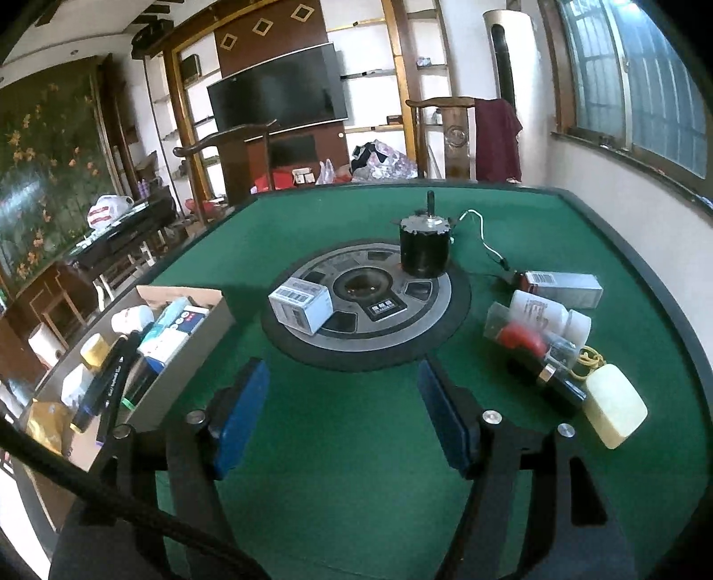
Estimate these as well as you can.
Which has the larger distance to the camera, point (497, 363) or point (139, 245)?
Point (139, 245)

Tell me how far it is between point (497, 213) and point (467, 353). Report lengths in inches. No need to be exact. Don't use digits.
Thirteen inches

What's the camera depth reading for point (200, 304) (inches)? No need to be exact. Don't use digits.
Eleven inches

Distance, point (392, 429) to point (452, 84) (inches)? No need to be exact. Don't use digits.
Eighty-three inches

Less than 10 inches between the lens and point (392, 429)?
Yes

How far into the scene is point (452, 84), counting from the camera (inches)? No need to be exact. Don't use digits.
Fifty-five inches

